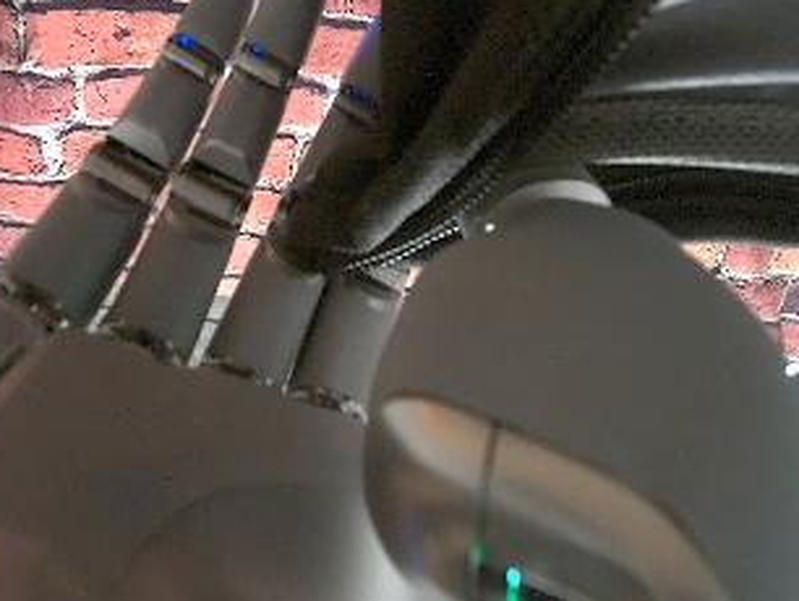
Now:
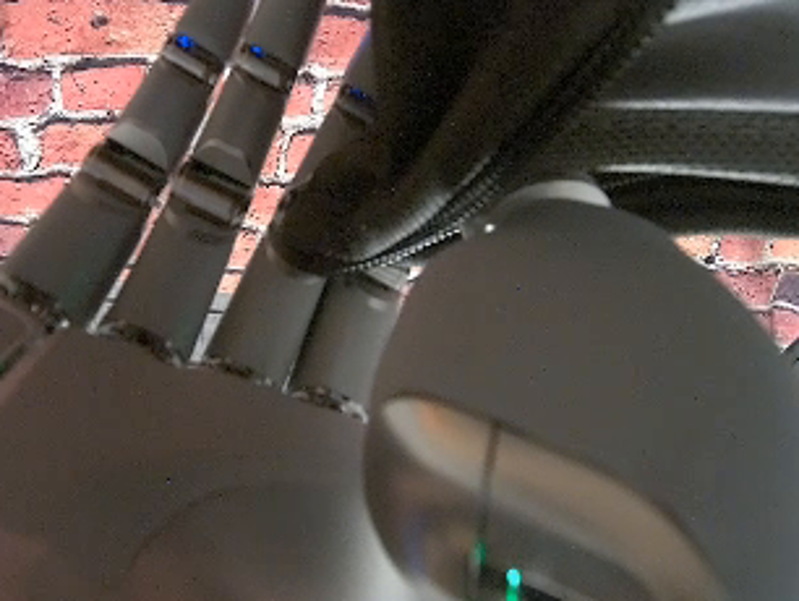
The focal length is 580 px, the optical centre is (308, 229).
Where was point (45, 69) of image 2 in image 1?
[70, 78]
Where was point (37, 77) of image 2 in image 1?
[62, 85]
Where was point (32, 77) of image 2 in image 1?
[57, 85]
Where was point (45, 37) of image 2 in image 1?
[71, 48]
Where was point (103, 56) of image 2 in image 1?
[125, 66]
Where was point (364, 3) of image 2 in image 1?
[375, 17]
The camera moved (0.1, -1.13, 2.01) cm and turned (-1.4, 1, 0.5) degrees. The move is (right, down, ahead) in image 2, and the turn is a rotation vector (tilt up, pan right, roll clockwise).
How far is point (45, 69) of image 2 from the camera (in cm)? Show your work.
In image 1: (70, 78)
Lens distortion: small, but non-square pixels can throw off triangulation
Depth by eye ≈ 61.6 cm
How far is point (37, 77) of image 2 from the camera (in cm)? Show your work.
In image 1: (62, 85)
Lens distortion: small, but non-square pixels can throw off triangulation
Depth by eye ≈ 62.0 cm
